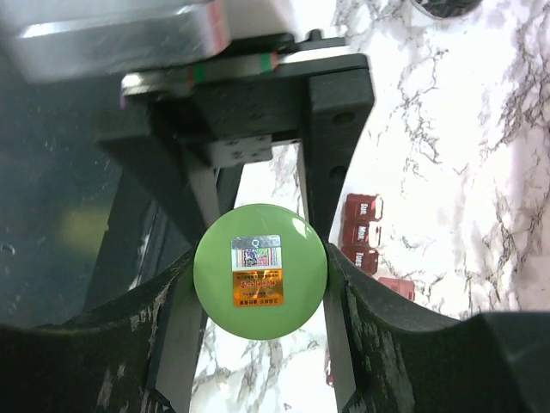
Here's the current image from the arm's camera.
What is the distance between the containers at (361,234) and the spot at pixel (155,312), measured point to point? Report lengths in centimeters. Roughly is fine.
Close to 30 centimeters.
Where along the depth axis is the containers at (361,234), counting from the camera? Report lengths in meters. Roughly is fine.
The depth is 0.36 meters.
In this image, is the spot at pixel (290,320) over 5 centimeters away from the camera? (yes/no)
Yes.
